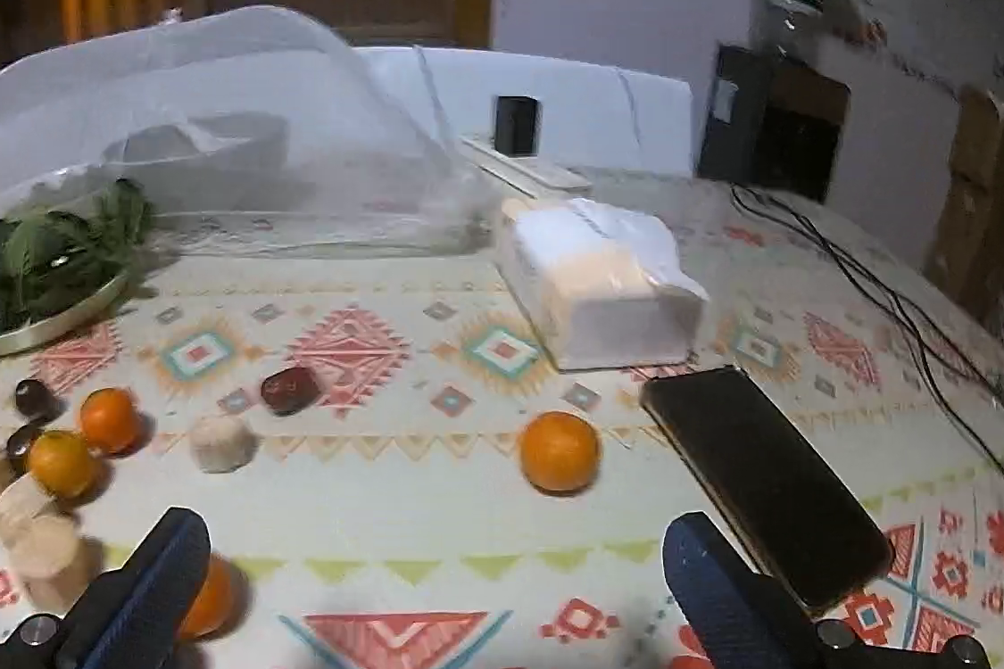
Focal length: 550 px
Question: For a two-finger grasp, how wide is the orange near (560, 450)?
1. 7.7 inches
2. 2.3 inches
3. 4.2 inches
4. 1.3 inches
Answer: 4. 1.3 inches

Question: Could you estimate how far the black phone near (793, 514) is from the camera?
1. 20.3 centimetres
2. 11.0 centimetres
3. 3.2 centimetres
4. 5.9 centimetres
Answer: 1. 20.3 centimetres

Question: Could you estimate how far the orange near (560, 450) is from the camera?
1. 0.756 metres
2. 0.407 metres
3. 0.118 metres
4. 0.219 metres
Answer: 4. 0.219 metres

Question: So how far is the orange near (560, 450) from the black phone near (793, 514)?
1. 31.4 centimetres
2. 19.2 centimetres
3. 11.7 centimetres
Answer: 3. 11.7 centimetres

